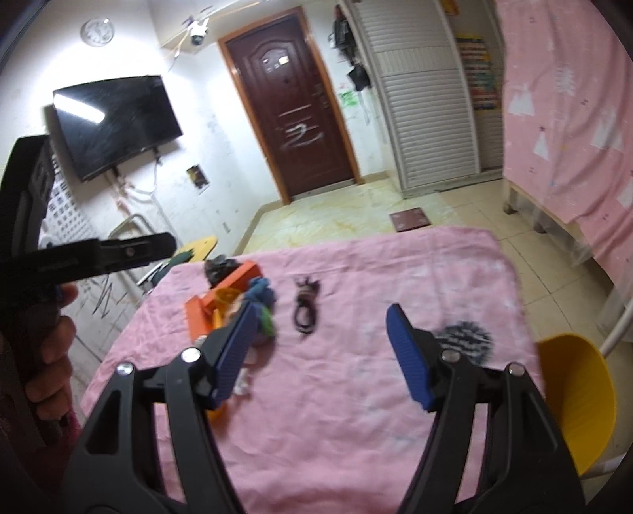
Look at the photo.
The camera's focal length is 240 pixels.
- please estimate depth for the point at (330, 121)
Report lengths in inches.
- 88.8 inches.
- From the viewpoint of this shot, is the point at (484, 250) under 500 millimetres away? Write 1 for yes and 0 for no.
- 1
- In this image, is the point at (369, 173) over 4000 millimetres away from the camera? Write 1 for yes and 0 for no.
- 0
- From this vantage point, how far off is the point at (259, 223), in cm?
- 255.6 centimetres.
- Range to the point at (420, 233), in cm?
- 27.8 centimetres.
